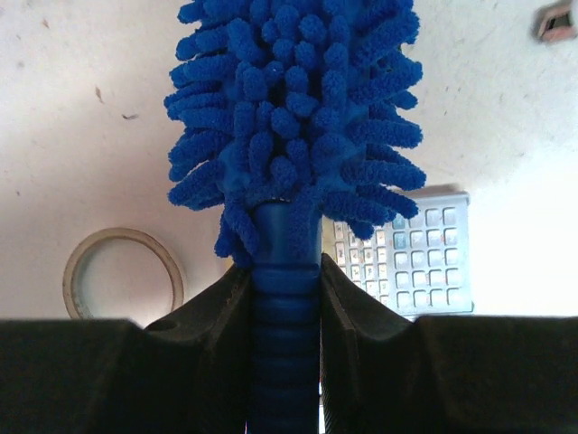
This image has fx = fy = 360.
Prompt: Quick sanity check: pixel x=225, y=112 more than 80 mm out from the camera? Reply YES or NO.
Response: YES.

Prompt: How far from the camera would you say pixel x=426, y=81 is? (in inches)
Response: 9.2

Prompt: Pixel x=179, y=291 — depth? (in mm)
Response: 250

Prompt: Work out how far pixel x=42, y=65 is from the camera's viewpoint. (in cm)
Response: 25.4

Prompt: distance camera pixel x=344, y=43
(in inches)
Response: 4.2

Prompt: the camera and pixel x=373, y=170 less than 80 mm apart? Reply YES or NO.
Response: NO.

